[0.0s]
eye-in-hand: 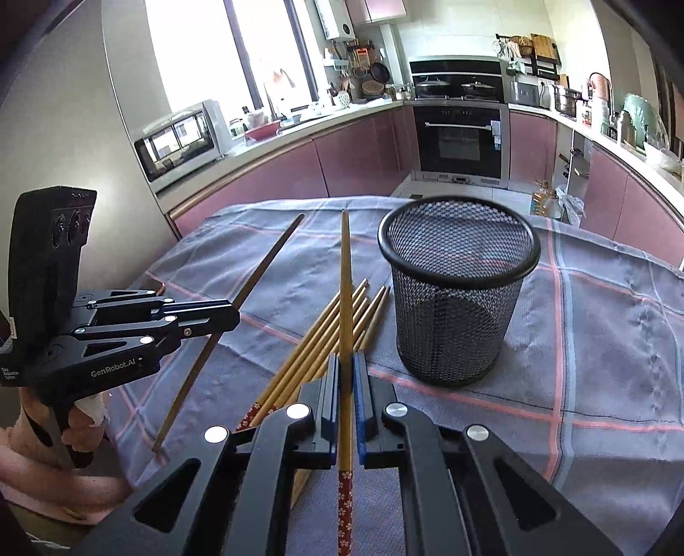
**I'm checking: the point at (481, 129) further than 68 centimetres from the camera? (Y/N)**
Y.

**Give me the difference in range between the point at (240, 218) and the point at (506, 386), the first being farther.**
28.0 centimetres.

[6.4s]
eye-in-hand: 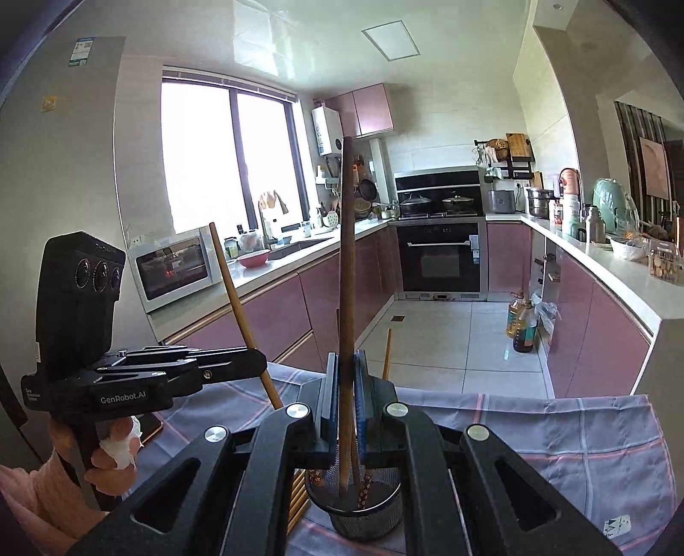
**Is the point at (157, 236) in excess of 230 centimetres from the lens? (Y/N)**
N.

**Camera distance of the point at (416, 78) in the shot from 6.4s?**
185.0 centimetres.

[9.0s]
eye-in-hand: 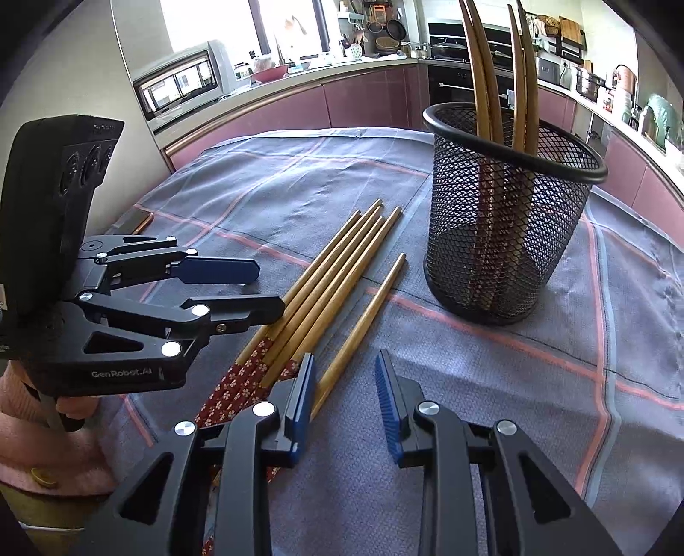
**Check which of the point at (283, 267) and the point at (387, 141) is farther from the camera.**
The point at (387, 141).

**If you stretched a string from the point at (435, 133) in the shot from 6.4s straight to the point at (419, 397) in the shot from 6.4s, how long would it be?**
271.0 centimetres.

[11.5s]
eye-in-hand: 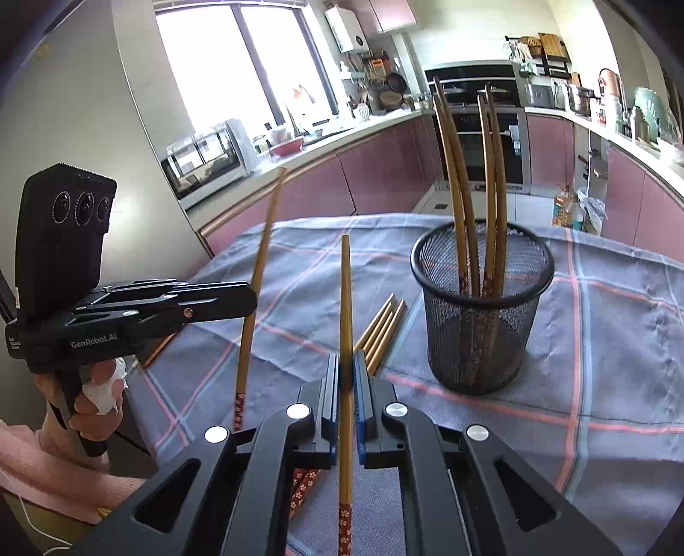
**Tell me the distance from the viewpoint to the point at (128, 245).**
40.9 centimetres.

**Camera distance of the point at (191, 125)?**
93.9 centimetres.

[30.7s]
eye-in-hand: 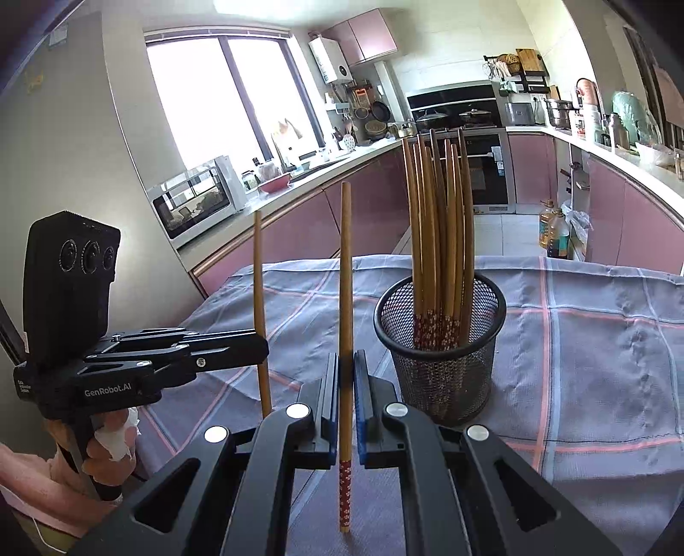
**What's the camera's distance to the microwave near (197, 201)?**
80.0 centimetres.

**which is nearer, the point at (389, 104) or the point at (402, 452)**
The point at (402, 452).

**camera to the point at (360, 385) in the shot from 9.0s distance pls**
12.0 centimetres.

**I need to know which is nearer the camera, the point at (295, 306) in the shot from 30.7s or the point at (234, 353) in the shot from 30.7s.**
The point at (234, 353) in the shot from 30.7s.

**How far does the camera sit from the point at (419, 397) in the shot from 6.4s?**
35.4 centimetres.

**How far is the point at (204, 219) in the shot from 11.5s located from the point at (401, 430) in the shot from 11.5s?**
74.6 centimetres.

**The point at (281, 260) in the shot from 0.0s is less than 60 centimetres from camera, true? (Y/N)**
Y.

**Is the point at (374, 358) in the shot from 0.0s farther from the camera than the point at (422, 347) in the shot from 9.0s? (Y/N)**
Y.

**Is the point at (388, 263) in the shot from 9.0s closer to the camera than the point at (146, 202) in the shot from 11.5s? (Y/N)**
Y.

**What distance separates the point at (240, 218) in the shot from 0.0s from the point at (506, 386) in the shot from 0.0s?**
44.9 centimetres.

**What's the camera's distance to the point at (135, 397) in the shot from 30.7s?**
8.1 centimetres.

